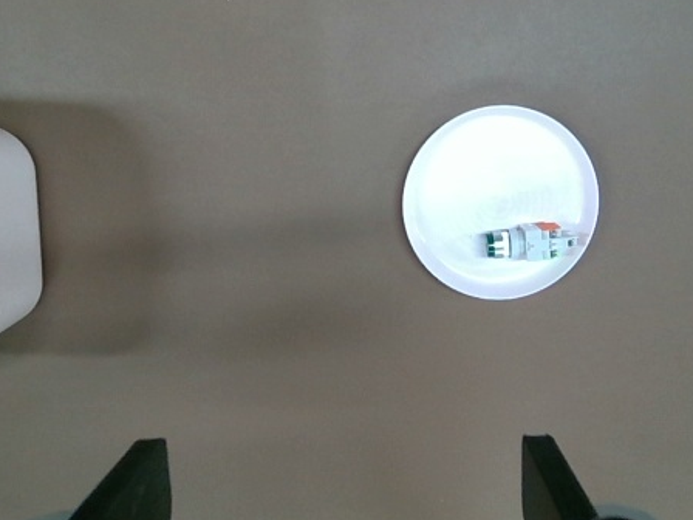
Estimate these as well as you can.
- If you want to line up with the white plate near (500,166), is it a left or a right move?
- Confirmed: right.
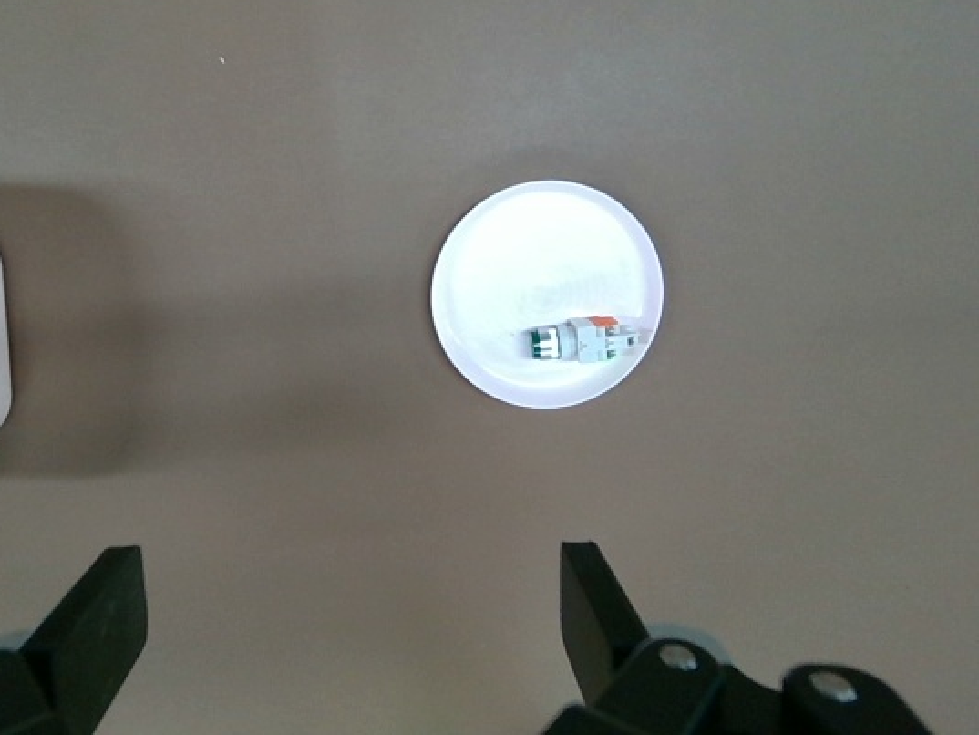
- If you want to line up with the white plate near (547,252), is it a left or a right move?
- Confirmed: right.
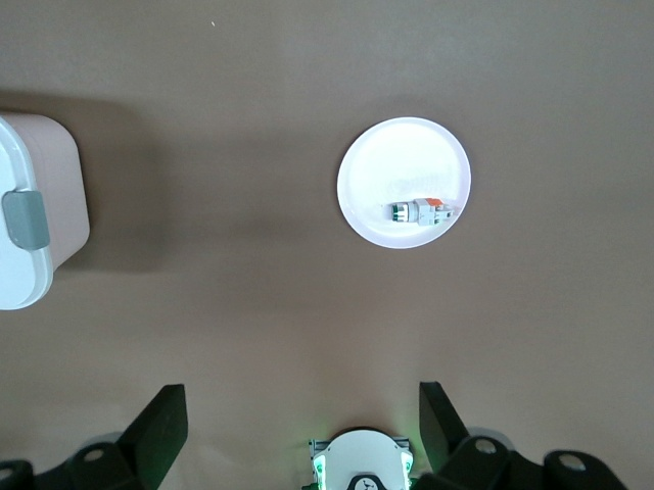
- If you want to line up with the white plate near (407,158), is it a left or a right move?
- Confirmed: right.
